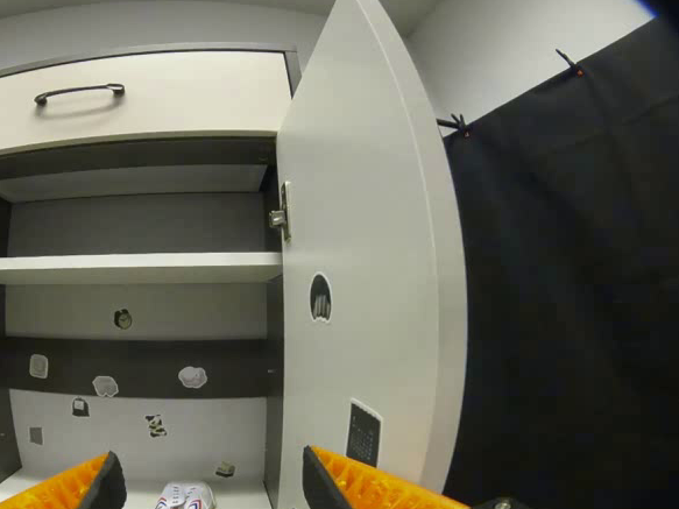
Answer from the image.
Say whether point x=262, y=57 sits closer to the lens than point x=77, y=262 does. Reply YES or NO. Answer: NO.
Estimate the real-world distance between point x=51, y=158 and point x=77, y=262. In millimeters, please. Answer: 174
Along the viewing direction, how far away is point x=426, y=255 in millimeters? Answer: 145
Which object, point x=96, y=211 or point x=51, y=158, has more distance to the camera? Answer: point x=96, y=211
